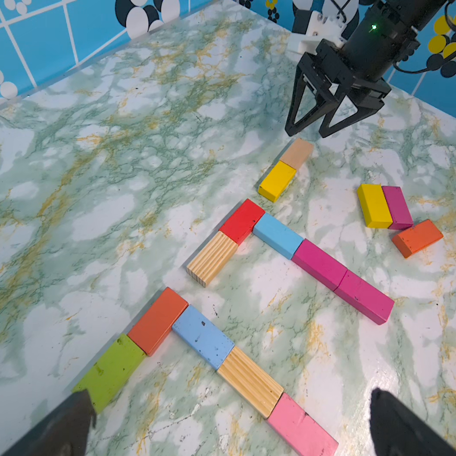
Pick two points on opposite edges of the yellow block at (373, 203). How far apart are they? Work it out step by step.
Real size ≈ 6.2 cm
Endpoints: (368, 184), (381, 227)
Size in the image = √((381 - 368)² + (227 - 184)²) = 45 px
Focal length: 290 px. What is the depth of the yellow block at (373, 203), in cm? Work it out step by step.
Depth = focal length × real size / size in the image = 290 × 6.2 / 45 = 40.0 cm
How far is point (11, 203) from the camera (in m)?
0.357
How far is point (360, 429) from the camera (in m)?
0.279
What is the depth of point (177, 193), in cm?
39.0
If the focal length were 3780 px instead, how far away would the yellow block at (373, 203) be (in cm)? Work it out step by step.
Depth = focal length × real size / size in the image = 3780 × 6.2 / 45 = 520.8 cm
